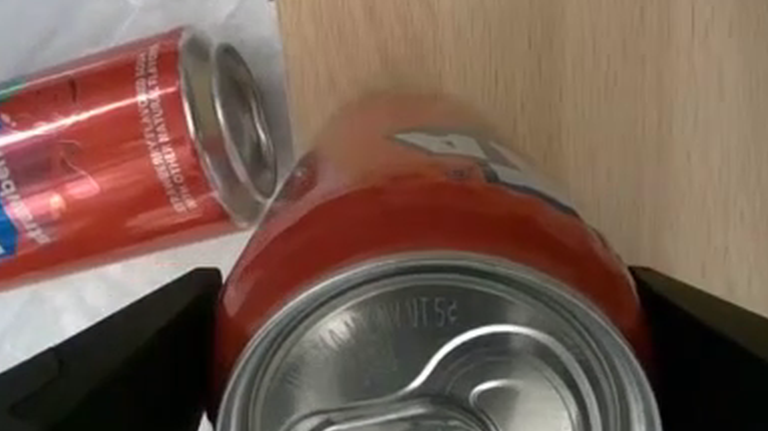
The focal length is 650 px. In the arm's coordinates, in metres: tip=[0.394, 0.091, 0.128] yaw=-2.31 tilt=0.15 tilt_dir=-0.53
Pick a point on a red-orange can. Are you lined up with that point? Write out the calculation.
Red-orange can: at (434, 397)
Going straight down, the gripper lands at: (412, 294)
Offset right in the image ≈ 0.001 m
Offset up in the image ≈ -0.001 m
Image right, in the arm's axes = (cos(yaw), sin(yaw)) = (cos(-2.31), sin(-2.31)) = (-0.674, -0.739)
Image up, in the arm's axes = (-sin(yaw), cos(yaw)) = (0.739, -0.674)
Move = offset right · image right + offset up · image up = 0.001 · (-0.674, -0.739) + (-0.001) · (0.739, -0.674) = (-0.001, 0.000) m
New position = tip + move = (0.394, 0.091) + (-0.001, 0.000) = (0.393, 0.091) m
Distance to move = √((-0.001)² + 0.000²) = 0.001 m
Lined up (within 0.02 m)? 0.001 < 0.02, so yes
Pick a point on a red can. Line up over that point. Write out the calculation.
Red can: at (95, 163)
Going straight down, the gripper lands at: (412, 294)
Offset right in the image ≈ -0.083 m
Offset up in the image ≈ 0.011 m
Image right, in the arm's axes = (cos(yaw), sin(yaw)) = (cos(-2.31), sin(-2.31)) = (-0.674, -0.739)
Image up, in the arm's axes = (-sin(yaw), cos(yaw)) = (0.739, -0.674)
Move = offset right · image right + offset up · image up = -0.083 · (-0.674, -0.739) + 0.011 · (0.739, -0.674) = (0.064, 0.054) m
New position = tip + move = (0.394, 0.091) + (0.064, 0.054) = (0.458, 0.145) m
Distance to move = √(0.064² + 0.054²) = 0.084 m
Already lined up (within 0.02 m)? 0.084 ≥ 0.02, so no
